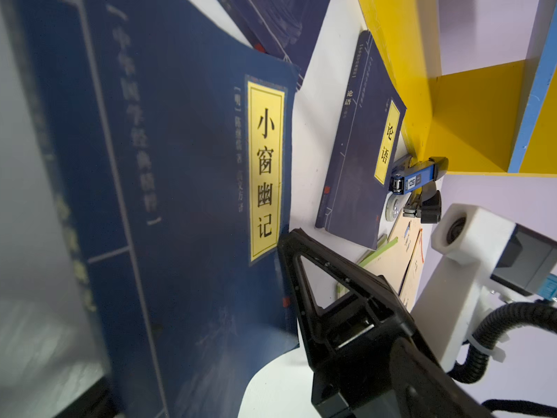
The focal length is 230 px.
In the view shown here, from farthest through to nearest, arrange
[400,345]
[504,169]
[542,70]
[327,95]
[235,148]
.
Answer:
[504,169] > [542,70] > [327,95] > [235,148] > [400,345]

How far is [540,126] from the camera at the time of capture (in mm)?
379

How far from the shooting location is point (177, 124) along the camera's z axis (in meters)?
0.092

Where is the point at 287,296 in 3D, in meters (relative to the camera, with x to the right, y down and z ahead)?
(0.007, 0.064, 0.180)

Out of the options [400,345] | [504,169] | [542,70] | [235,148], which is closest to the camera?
[400,345]

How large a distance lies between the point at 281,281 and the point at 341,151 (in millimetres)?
125

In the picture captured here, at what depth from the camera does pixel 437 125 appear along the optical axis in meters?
0.475

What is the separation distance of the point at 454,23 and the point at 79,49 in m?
0.680

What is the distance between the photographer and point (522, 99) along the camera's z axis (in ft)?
1.172

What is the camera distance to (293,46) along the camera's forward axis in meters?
0.151

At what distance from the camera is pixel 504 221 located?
13.4 centimetres

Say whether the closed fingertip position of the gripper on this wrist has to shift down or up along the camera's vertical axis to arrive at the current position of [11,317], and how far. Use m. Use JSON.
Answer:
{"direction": "up", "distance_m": 0.019}

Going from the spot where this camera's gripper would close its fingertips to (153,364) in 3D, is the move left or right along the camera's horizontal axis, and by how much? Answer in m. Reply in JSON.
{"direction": "left", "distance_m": 0.046}

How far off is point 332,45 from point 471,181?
797 mm

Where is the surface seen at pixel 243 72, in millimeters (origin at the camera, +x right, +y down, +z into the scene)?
(-18, -63, 116)

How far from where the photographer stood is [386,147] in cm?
29.8

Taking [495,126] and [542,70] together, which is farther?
[495,126]

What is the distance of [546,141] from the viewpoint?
37.0 centimetres

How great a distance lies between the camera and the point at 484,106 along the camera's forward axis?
0.431 meters

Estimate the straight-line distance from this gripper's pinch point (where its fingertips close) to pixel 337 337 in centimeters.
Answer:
6.8

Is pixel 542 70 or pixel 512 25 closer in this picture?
pixel 542 70

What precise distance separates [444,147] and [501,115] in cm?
8.9

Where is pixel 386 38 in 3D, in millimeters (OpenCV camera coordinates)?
(114, -169, 252)

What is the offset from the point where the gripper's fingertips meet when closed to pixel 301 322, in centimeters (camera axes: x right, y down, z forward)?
(1.7, 1.9, 6.2)

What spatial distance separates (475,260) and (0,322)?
21.9 centimetres

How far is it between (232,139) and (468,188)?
89.3 centimetres
